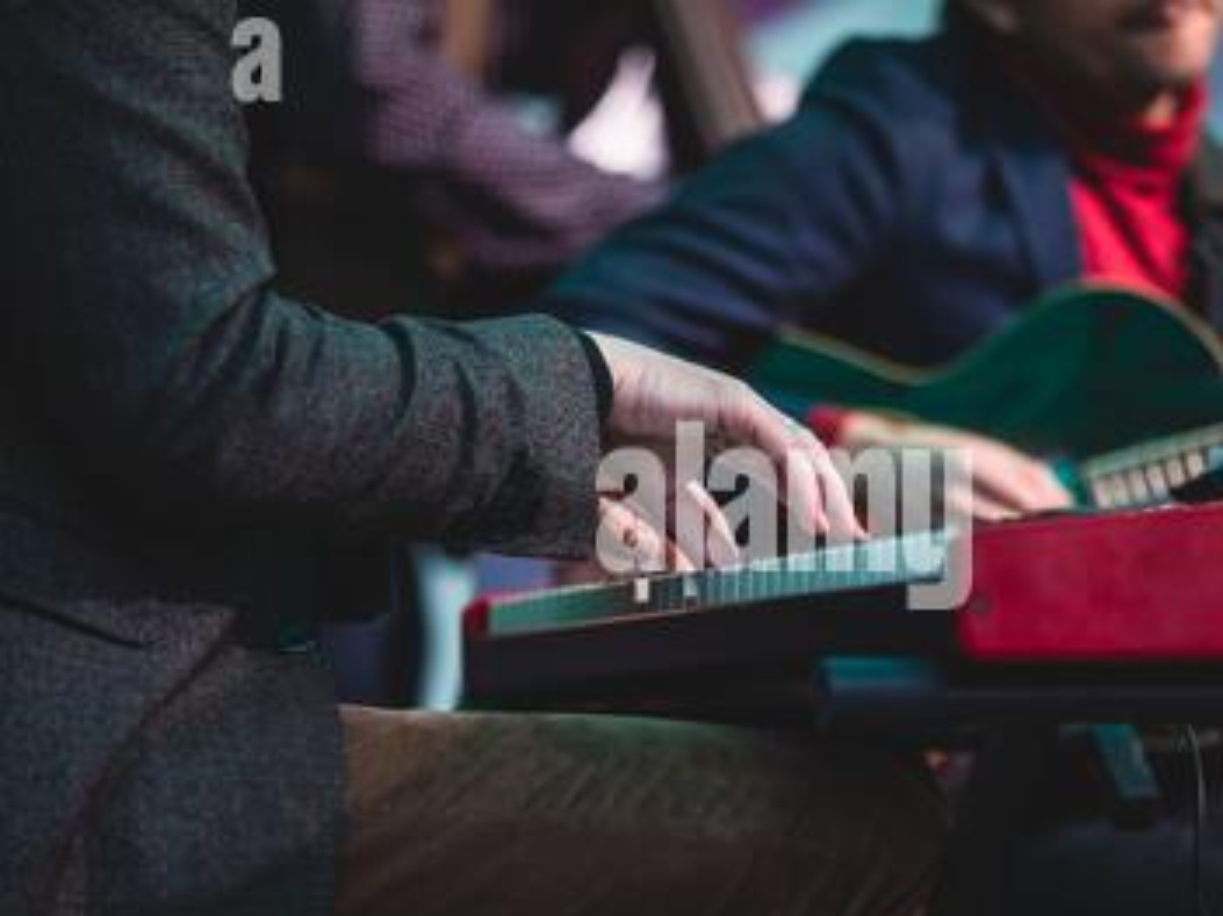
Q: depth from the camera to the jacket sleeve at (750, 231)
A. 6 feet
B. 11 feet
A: B.
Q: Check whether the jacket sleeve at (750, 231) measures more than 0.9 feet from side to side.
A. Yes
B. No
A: B.
